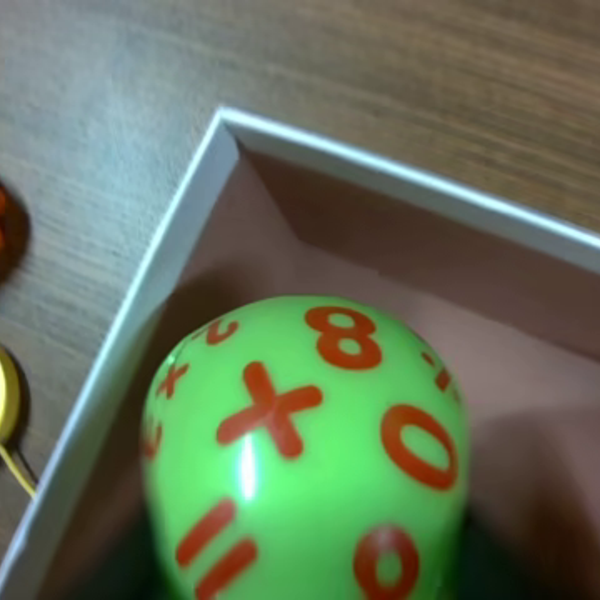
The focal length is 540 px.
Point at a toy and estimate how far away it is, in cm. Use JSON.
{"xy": [309, 435], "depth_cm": 6.5}
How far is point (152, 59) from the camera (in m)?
0.206
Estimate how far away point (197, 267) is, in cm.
10.7
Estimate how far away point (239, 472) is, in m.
0.064
